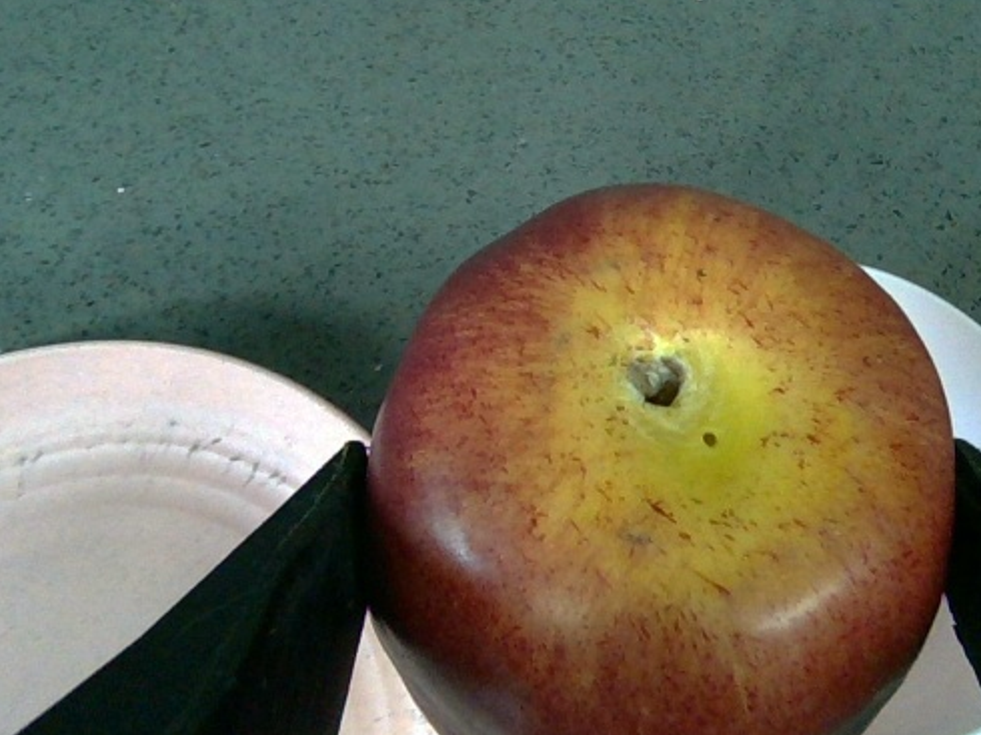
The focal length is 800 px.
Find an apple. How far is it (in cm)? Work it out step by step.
Location: (663, 461)
Endpoints: (369, 478), (951, 478)
Apparent size = 951 - 369 = 582 px
Physical size ≈ 6.4 cm
Depth = focal length · physical size / apparent size = 800 · 6.4 / 582 = 8.8 cm
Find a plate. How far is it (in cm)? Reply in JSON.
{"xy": [103, 471], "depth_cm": 23.1}
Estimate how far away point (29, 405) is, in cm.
22.8
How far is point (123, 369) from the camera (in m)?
0.23
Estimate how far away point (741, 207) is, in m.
0.10
